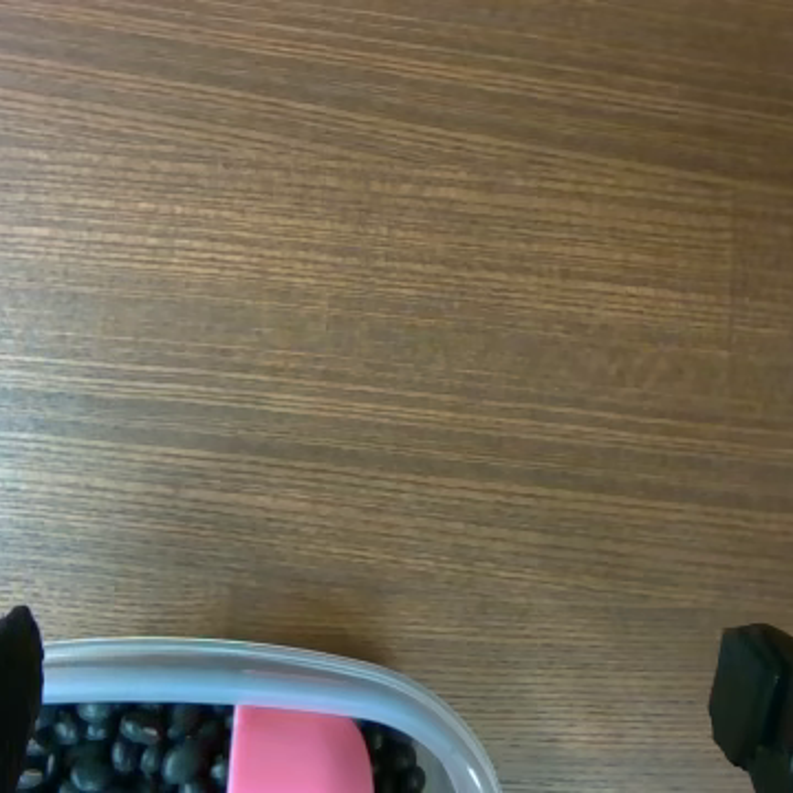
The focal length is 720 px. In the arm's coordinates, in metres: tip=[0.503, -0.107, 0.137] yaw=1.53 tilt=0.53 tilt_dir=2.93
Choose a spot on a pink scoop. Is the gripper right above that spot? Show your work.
Pink scoop: at (296, 750)
Where the gripper would land: (348, 537)
Offset right in the image ≈ -0.015 m
Offset up in the image ≈ -0.044 m
Image right, in the arm's axes = (cos(yaw), sin(yaw)) = (cos(1.53), sin(1.53)) = (0.041, 0.999)
Image up, in the arm's axes = (-sin(yaw), cos(yaw)) = (-0.999, 0.041)
Move = offset right * image right + offset up * image up = -0.015 * (0.041, 0.999) + (-0.044) * (-0.999, 0.041) = (0.043, -0.017) m
Target = tip + move = (0.503, -0.107) + (0.043, -0.017) = (0.546, -0.124) m
Distance to move = sqrt(0.043^2 + (-0.017)^2) = 0.046 m
Lined up (within 0.02 m)? 0.046 >= 0.02, so no
